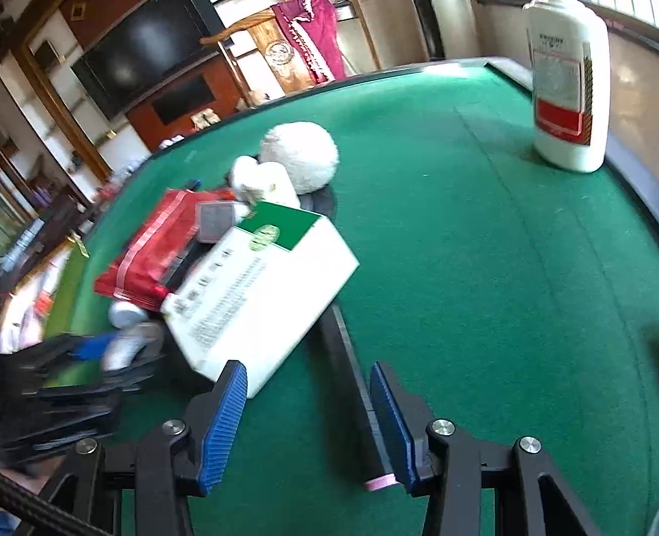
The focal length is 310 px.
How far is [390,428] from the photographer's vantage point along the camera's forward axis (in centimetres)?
8.2

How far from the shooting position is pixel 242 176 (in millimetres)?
219

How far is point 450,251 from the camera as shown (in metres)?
0.19

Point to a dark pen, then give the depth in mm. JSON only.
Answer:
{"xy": [352, 388], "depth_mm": 140}

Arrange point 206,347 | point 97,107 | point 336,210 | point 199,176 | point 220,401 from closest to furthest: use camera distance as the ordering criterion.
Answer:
point 220,401 < point 206,347 < point 336,210 < point 199,176 < point 97,107

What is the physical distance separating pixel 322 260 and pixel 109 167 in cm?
286.8

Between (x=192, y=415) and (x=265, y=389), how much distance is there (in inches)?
3.56

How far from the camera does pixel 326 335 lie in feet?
0.54

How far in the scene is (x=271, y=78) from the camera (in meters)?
1.75

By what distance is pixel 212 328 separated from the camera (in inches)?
5.52

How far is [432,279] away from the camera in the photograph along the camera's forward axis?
0.578 feet

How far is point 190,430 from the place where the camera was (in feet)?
0.23

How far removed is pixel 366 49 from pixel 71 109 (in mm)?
2332

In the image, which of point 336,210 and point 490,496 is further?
point 336,210

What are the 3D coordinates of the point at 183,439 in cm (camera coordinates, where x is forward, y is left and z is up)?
(6.5, 3.8, -4.5)

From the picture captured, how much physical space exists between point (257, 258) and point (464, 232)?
0.439 ft

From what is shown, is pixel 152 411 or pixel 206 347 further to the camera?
pixel 152 411

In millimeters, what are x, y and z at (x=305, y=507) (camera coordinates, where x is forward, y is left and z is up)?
(112, 9, -111)
